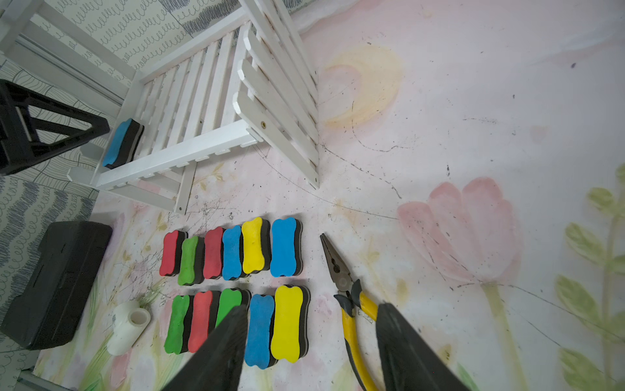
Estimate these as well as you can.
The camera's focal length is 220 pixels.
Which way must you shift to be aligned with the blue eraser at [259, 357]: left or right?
left
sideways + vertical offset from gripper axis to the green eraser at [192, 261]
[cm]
left by 19.1 centimetres, down by 16.3 centimetres
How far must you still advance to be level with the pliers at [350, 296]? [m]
0.104 metres
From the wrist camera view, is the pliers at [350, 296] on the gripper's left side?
no
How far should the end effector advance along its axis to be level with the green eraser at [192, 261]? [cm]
20.4 centimetres
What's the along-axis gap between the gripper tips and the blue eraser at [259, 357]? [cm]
8.3 centimetres
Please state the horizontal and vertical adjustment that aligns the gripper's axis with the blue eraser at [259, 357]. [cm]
left by 5.9 centimetres, down by 18.5 centimetres
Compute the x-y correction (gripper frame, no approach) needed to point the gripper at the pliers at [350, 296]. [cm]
right by 4.3 centimetres, down by 11.5 centimetres
